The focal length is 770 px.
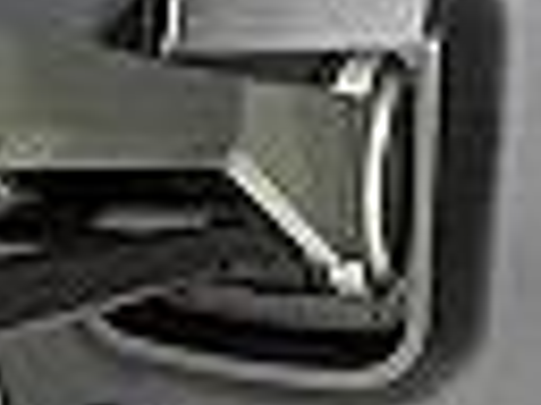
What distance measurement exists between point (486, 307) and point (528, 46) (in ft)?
0.43

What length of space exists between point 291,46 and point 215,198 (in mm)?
198

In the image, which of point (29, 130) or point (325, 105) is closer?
point (29, 130)

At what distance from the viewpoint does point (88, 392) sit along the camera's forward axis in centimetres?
48.8

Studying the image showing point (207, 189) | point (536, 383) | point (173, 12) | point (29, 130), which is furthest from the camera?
point (173, 12)

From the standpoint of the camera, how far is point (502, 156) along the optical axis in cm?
37.3

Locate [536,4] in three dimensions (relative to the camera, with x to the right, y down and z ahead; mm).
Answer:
(132, -99, 375)

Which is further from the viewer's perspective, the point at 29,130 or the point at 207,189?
the point at 207,189

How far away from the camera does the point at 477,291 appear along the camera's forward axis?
37.3cm

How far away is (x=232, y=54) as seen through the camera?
0.48 meters

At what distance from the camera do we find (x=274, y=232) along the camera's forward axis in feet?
0.98

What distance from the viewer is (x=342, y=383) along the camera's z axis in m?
0.37

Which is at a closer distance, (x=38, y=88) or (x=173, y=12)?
(x=38, y=88)

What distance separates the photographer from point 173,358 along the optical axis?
0.42 meters

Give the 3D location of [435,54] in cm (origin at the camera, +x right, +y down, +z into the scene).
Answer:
(7.7, -6.9, 35.5)

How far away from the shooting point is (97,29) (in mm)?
499

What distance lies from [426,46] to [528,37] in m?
0.06

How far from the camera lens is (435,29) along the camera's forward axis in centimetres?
39.5

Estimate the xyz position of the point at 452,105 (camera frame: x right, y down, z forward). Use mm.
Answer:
(92, -49, 383)

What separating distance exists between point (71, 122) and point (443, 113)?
0.789 feet

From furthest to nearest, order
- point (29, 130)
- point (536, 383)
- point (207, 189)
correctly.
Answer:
point (536, 383)
point (207, 189)
point (29, 130)

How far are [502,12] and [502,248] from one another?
0.389ft

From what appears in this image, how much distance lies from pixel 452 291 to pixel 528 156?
0.249 ft
